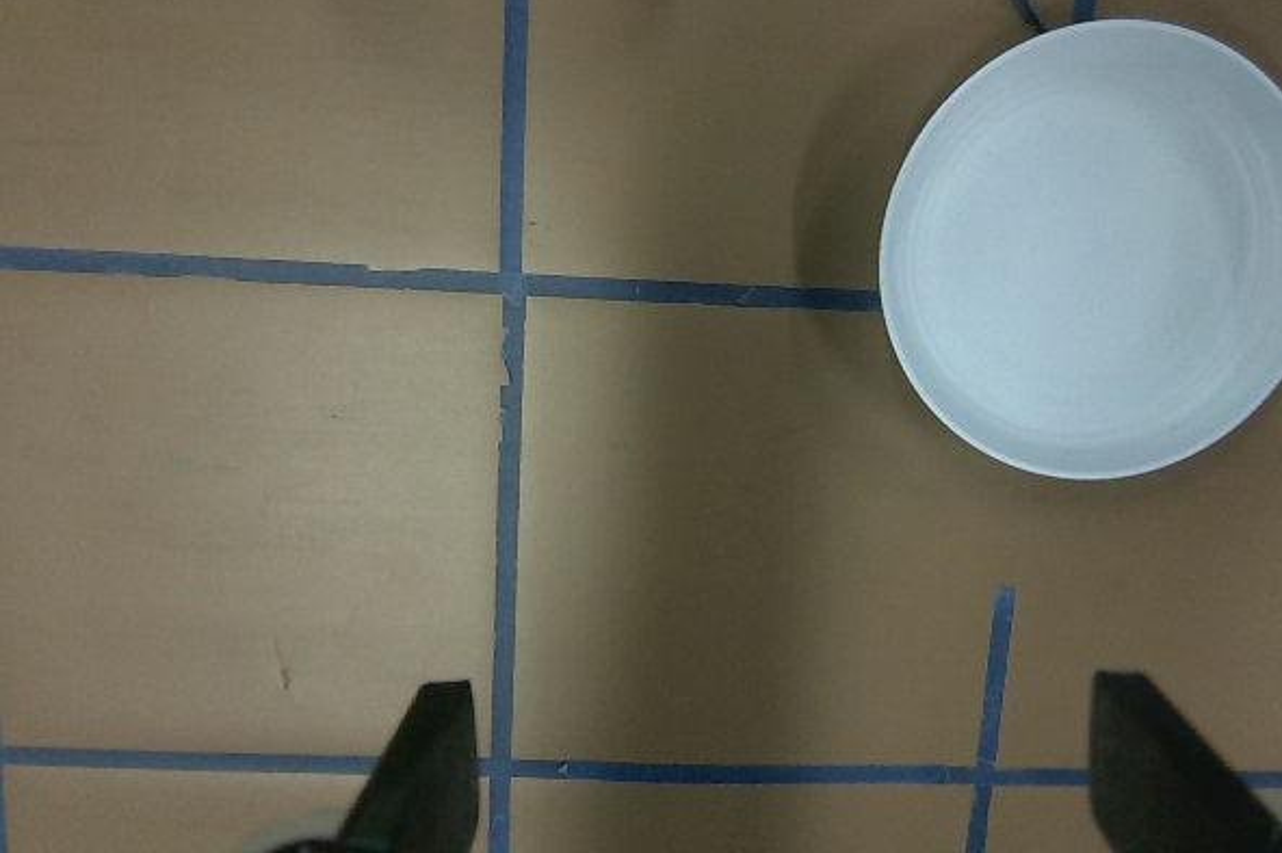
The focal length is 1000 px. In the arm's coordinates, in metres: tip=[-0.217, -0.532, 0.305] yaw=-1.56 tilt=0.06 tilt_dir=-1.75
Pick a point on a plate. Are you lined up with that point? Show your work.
Plate: at (1109, 230)
Going straight down, the gripper lands at: (690, 381)
Gap right in the image: about 0.194 m
Gap up in the image: about 0.065 m
Image right, in the arm's axes = (cos(yaw), sin(yaw)) = (cos(-1.56), sin(-1.56)) = (0.011, -1.000)
Image up, in the arm's axes = (-sin(yaw), cos(yaw)) = (1.000, 0.011)
Move = gap right * image right + gap up * image up = 0.194 * (0.011, -1.000) + 0.065 * (1.000, 0.011) = (0.067, -0.193) m
Target = tip + move = (-0.217, -0.532) + (0.067, -0.193) = (-0.150, -0.725) m
Length of the move = sqrt(0.067^2 + (-0.193)^2) = 0.204 m
Lined up (within 0.02 m)? 0.204 >= 0.02, so no
